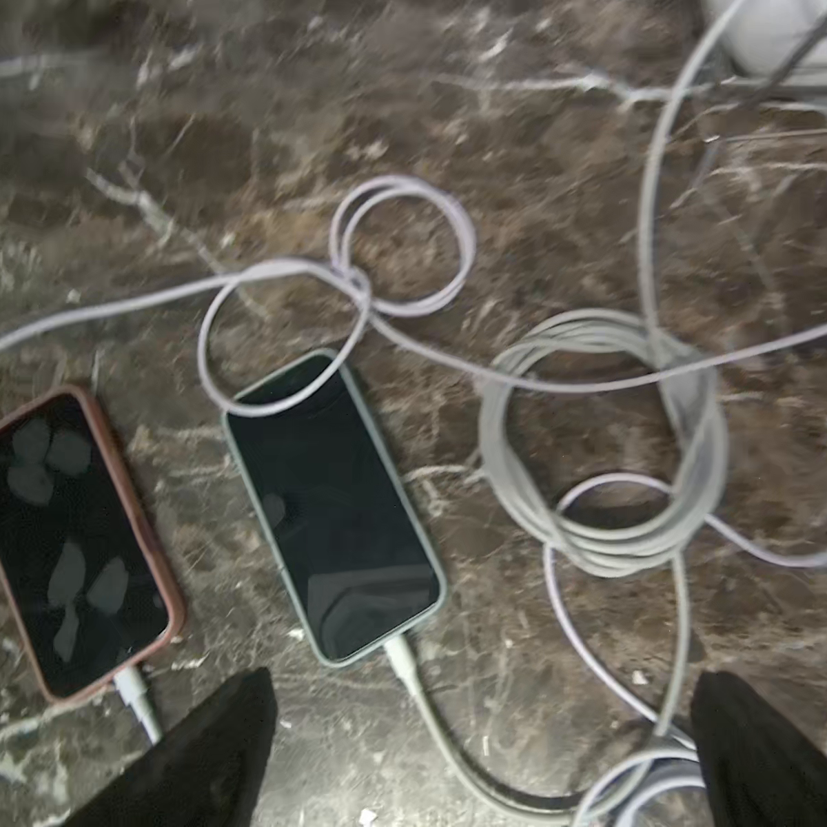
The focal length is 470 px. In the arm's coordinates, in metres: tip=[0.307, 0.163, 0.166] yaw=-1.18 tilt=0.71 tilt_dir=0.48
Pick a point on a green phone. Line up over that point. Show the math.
Green phone: pixel (335, 510)
Where the gripper would land: (501, 605)
Gap right in the image ≈ -0.087 m
Gap up in the image ≈ 0.044 m
Image right, in the arm's axes = (cos(yaw), sin(yaw)) = (cos(-1.18), sin(-1.18)) = (0.381, -0.925)
Image up, in the arm's axes = (-sin(yaw), cos(yaw)) = (0.925, 0.381)
Move = gap right * image right + gap up * image up = -0.087 * (0.381, -0.925) + 0.044 * (0.925, 0.381) = (0.008, 0.097) m
Target = tip + move = (0.307, 0.163) + (0.008, 0.097) = (0.315, 0.260) m
Distance to move = sqrt(0.008^2 + 0.097^2) = 0.097 m
Lined up before moving (within 0.02 m)? 0.097 >= 0.02, so no
